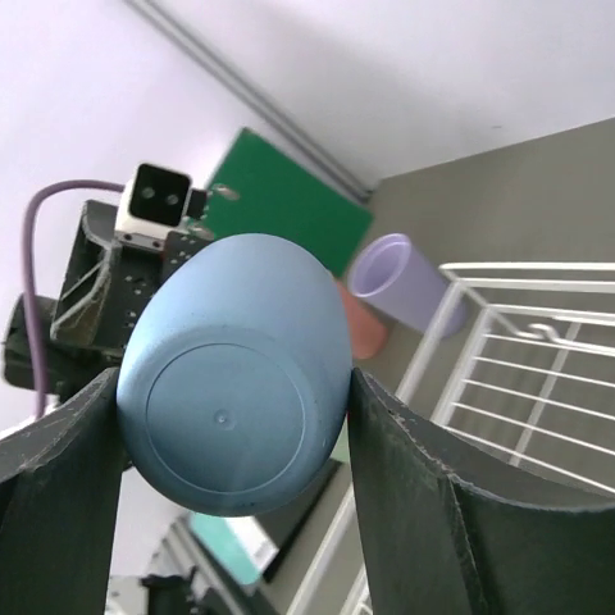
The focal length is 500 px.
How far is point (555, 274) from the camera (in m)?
0.538
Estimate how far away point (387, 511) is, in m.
0.106
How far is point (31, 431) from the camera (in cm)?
9.5
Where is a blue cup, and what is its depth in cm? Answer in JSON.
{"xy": [236, 368], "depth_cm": 11.1}
